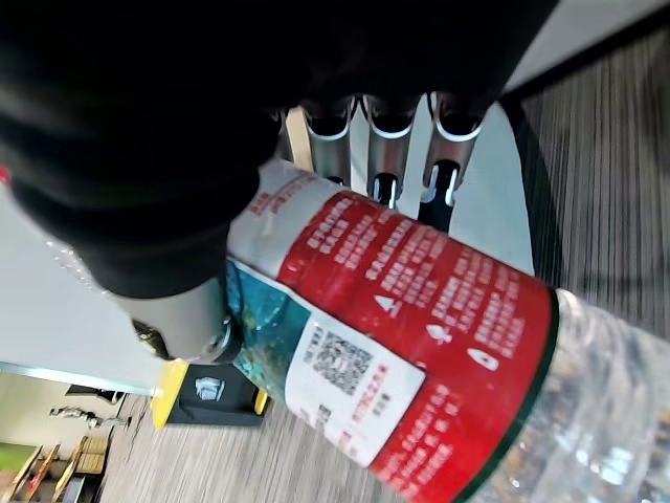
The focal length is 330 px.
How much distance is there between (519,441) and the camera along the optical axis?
6.7cm

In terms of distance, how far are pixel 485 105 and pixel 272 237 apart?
0.225 feet

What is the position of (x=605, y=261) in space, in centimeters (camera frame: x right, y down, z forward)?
(46.6, -0.8, 54.0)

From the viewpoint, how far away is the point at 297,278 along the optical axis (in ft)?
0.28

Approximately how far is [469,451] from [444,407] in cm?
1.1

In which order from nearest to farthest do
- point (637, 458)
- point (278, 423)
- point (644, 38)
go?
1. point (637, 458)
2. point (644, 38)
3. point (278, 423)

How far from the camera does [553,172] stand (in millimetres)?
675

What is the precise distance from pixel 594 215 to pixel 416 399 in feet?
2.28

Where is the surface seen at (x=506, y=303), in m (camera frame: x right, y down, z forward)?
(0.042, 0.008, 0.074)

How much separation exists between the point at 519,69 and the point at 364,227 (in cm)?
95.0

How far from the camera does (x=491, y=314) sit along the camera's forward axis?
0.242ft

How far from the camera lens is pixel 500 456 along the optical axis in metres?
0.07

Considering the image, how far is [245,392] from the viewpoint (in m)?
1.37

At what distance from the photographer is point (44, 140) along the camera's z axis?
43 millimetres

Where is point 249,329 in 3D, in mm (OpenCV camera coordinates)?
(-20, 18, 92)

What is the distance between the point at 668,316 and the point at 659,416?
57.0 cm

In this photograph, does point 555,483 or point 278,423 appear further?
point 278,423

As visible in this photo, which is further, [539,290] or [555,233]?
[555,233]

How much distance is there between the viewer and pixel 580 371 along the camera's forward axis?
2.62 inches

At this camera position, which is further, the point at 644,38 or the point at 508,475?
the point at 644,38

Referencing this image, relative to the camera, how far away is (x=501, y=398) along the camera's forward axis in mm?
67

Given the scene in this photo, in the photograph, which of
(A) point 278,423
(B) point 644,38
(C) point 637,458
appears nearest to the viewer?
(C) point 637,458

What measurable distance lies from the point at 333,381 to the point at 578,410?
0.05m
